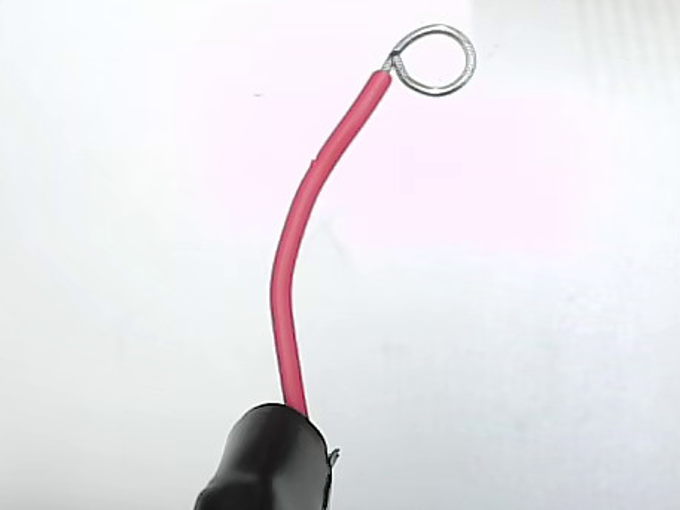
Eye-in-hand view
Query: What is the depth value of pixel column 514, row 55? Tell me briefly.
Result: The depth is 274 mm.
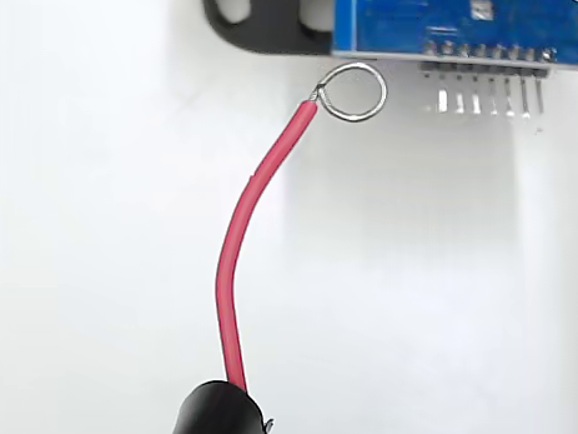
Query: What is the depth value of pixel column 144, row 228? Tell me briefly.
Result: The depth is 315 mm.
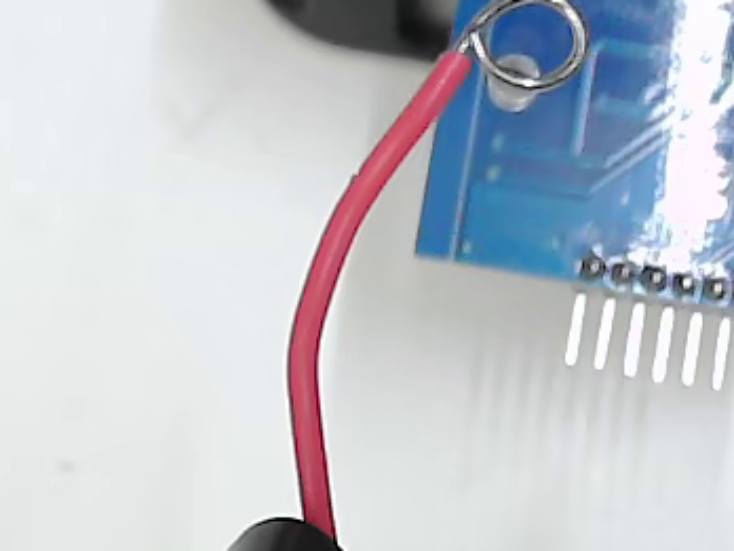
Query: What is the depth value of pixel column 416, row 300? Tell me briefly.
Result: The depth is 315 mm.
